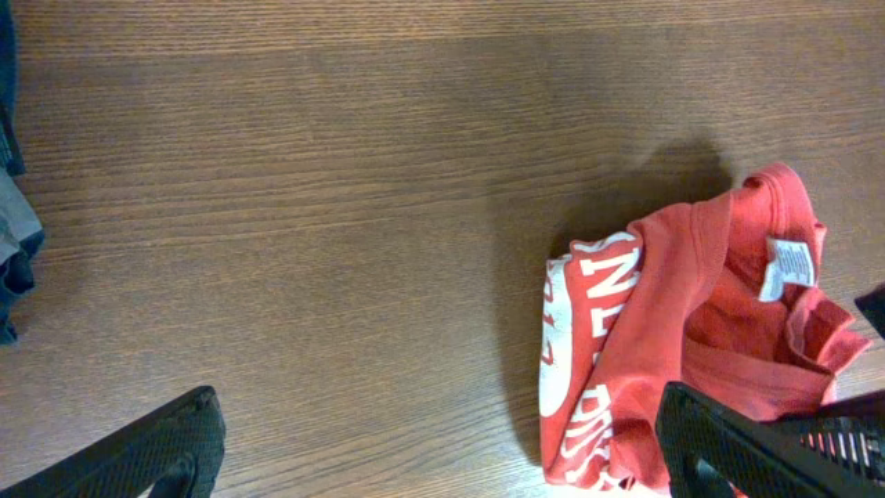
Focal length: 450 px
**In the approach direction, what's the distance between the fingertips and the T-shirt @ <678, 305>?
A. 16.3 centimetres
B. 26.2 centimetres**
A. 16.3 centimetres

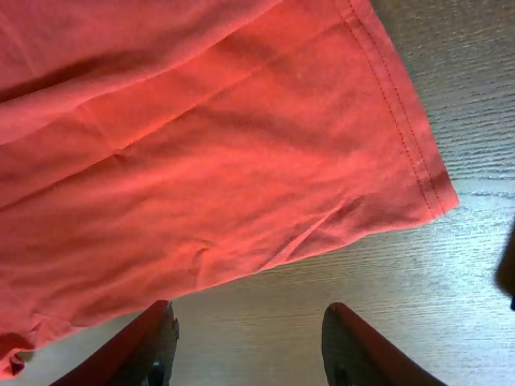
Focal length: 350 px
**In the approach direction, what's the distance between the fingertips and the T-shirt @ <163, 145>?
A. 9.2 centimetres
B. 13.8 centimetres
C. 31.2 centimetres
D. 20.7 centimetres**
B. 13.8 centimetres

